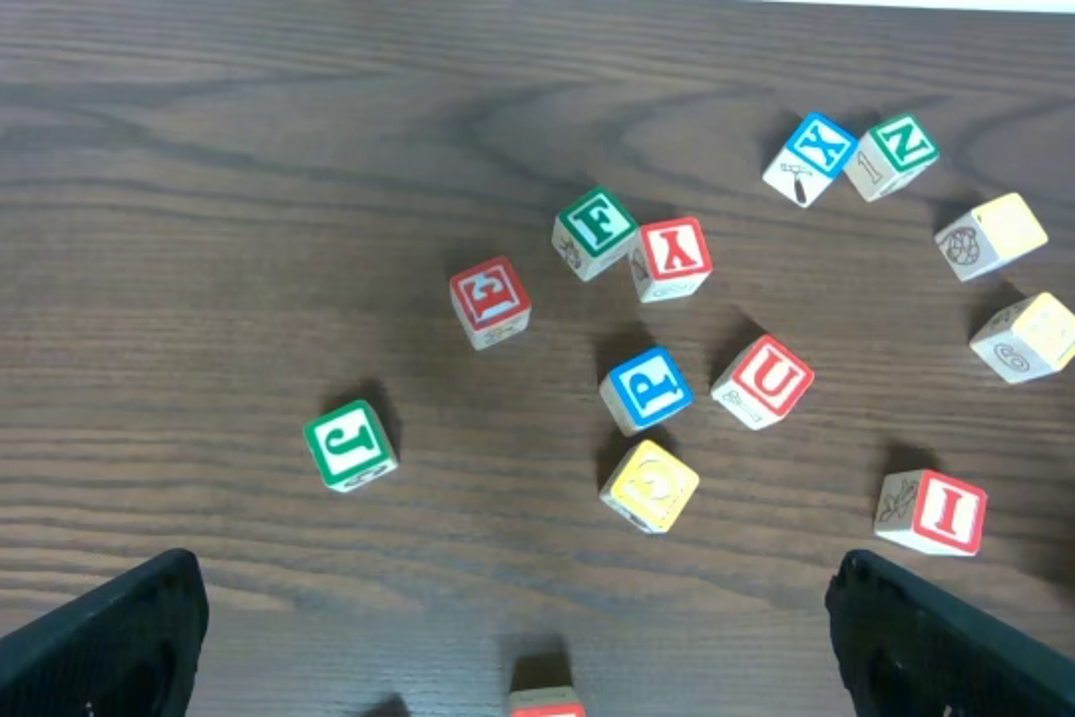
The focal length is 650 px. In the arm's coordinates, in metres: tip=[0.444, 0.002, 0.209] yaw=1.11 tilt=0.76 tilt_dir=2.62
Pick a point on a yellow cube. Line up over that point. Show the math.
Yellow cube: at (647, 490)
Spot straight below the gripper: (482, 569)
Error right in the image ≈ 0.071 m
Error up in the image ≈ 0.034 m
Image right, in the arm's axes = (cos(yaw), sin(yaw)) = (cos(1.11), sin(1.11)) = (0.445, 0.896)
Image up, in the arm's axes = (-sin(yaw), cos(yaw)) = (-0.896, 0.445)
Move = error right · image right + error up · image up = 0.071 · (0.445, 0.896) + 0.034 · (-0.896, 0.445) = (0.001, 0.079) m
Target = tip + move = (0.444, 0.002) + (0.001, 0.079) = (0.445, 0.081) m
Length of the move = √(0.001² + 0.079²) = 0.079 m
Already lined up (within 0.02 m)? 0.079 ≥ 0.02, so no
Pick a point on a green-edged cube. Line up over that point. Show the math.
Green-edged cube: at (345, 437)
Spot straight below the gripper: (482, 569)
Error right in the image ≈ -0.062 m
Error up in the image ≈ 0.057 m
Image right, in the arm's axes = (cos(yaw), sin(yaw)) = (cos(1.11), sin(1.11)) = (0.445, 0.896)
Image up, in the arm's axes = (-sin(yaw), cos(yaw)) = (-0.896, 0.445)
Move = error right · image right + error up · image up = -0.062 · (0.445, 0.896) + 0.057 · (-0.896, 0.445) = (-0.079, -0.030) m
Target = tip + move = (0.444, 0.002) + (-0.079, -0.030) = (0.365, -0.028) m
Length of the move = √((-0.079)² + (-0.030)²) = 0.085 m
Already lined up (within 0.02 m)? 0.085 ≥ 0.02, so no
